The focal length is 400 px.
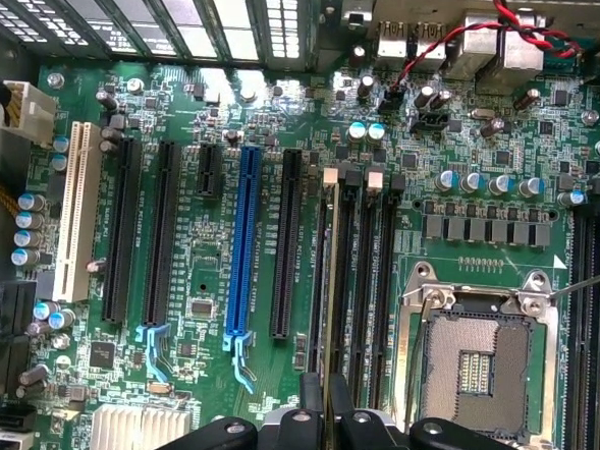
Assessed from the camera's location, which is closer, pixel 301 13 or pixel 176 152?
pixel 301 13

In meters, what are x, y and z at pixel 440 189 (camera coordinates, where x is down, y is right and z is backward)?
(-0.017, 0.070, -0.200)

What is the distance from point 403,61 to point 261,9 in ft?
0.248

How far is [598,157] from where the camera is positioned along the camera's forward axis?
0.201 meters

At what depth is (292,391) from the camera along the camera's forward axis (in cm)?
19.3

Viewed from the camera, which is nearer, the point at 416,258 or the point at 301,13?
the point at 301,13

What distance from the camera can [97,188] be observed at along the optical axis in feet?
0.648

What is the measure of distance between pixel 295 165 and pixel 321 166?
1.4cm

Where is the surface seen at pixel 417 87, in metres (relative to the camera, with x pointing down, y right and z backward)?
(-0.070, 0.059, -0.204)

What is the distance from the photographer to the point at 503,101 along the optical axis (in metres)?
0.204

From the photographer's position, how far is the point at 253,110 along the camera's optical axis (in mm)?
205

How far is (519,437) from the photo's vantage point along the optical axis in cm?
18.9

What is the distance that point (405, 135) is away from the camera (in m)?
0.203

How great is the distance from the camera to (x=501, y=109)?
204 mm

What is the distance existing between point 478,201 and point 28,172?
228mm

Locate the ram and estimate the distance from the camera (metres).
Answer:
(325, 289), 0.195 metres

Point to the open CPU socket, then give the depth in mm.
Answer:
[476, 359], 193 mm

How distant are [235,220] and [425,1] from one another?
12.7 centimetres
